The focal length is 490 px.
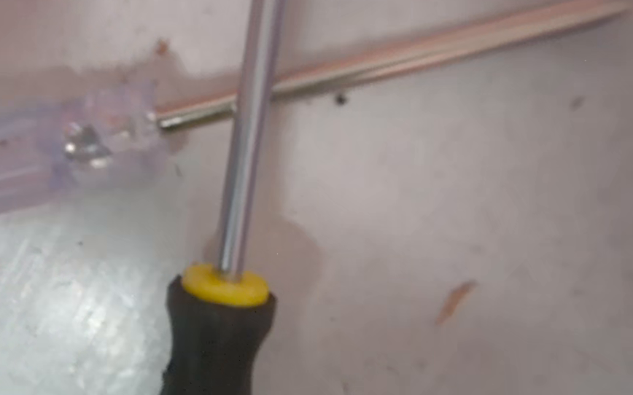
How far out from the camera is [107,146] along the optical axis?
0.086 m

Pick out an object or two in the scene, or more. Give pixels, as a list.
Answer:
- clear-handled screwdriver [31, 156]
- black-and-yellow screwdriver [208, 391]

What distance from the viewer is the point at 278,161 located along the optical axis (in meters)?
0.090

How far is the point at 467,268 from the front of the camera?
9.4 cm

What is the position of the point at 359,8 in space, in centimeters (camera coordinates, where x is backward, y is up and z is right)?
(-8.9, 2.8, 0.5)

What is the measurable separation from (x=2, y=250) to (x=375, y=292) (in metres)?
0.073

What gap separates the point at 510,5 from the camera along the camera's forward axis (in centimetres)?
9.1

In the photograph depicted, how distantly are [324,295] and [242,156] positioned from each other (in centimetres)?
2.8

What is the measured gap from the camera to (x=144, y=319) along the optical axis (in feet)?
0.295

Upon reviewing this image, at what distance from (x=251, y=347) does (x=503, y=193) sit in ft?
0.157

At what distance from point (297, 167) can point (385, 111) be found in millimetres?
16

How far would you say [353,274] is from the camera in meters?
0.093

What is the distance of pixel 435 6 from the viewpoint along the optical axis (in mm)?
90

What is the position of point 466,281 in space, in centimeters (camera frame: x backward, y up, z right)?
(-9.5, -1.4, 2.4)

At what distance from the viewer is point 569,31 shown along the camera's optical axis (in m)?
0.092
